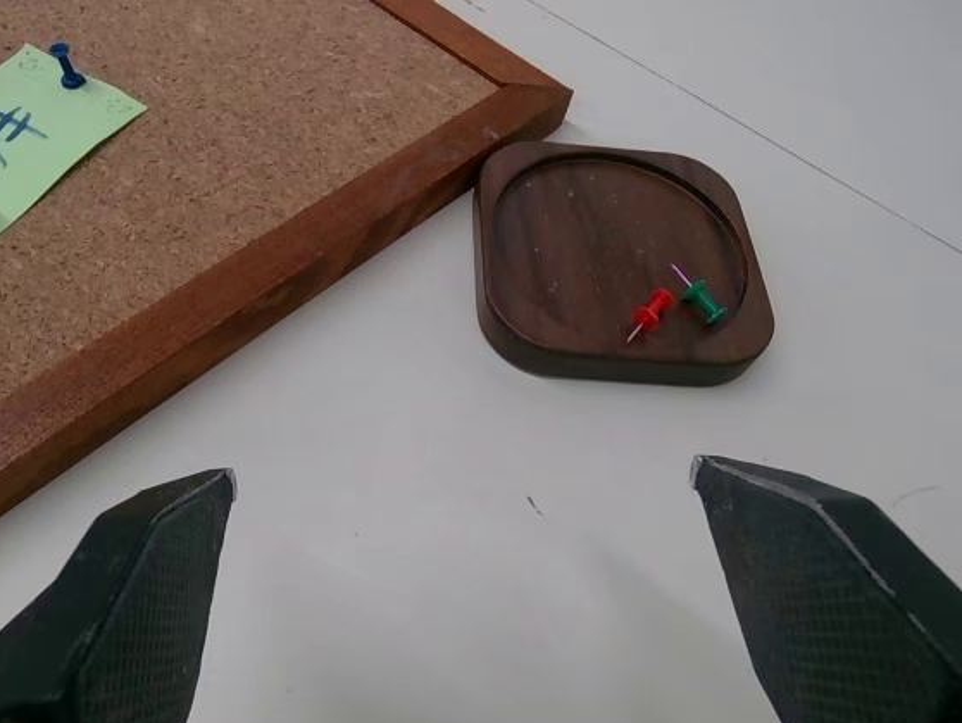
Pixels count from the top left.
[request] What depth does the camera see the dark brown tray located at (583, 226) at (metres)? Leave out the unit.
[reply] 0.215
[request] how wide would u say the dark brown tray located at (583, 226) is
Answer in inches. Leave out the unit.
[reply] 3.6
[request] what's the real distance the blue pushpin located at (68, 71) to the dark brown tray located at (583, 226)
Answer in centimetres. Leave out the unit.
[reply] 17.6
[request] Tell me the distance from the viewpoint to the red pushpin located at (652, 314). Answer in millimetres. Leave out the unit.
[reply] 191
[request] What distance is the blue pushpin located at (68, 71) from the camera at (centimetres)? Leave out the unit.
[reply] 21.9
